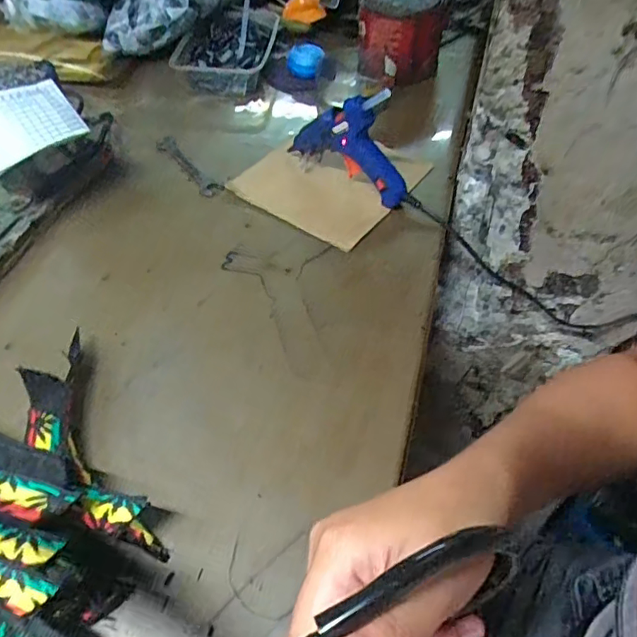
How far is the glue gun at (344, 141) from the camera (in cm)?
50.6
